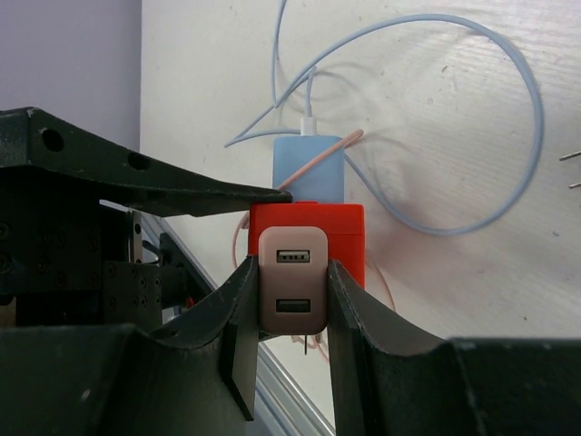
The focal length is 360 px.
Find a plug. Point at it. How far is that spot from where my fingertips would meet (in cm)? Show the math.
Where the fingertips would meet: pixel (294, 266), depth ≈ 14.9 cm
Plug: pixel (293, 258), depth ≈ 13.1 cm
Forward = object depth − fingertip depth = 13.1 − 14.9 = -1.8 cm
Right of the fingertips ≈ 0.0 cm
Down from the fingertips ≈ -0.5 cm
Distance = √(forward² + right² + down²) = √((-1.8)² + 0.0² + (-0.5)²) = 1.9 cm
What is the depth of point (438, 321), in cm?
22.9
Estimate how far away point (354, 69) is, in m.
0.253
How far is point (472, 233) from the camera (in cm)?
20.4
